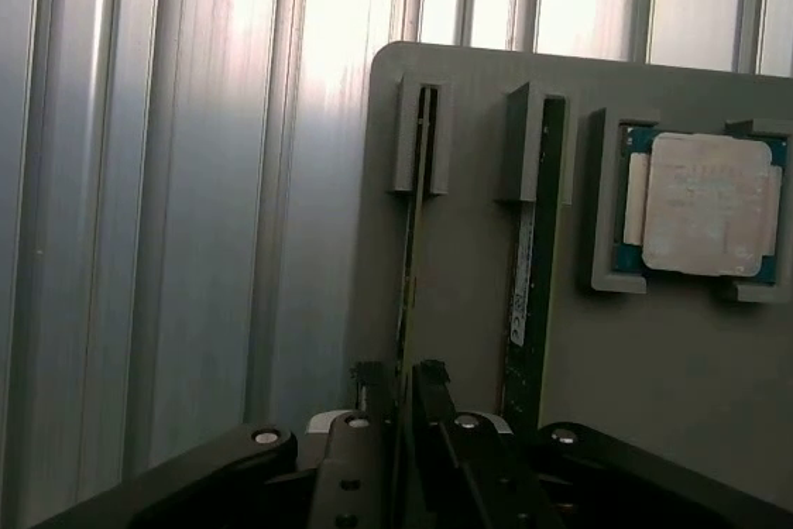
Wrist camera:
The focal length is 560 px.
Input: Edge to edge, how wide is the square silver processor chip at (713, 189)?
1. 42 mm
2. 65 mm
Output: 1.
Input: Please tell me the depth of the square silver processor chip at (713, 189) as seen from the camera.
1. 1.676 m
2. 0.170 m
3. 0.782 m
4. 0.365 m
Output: 2.
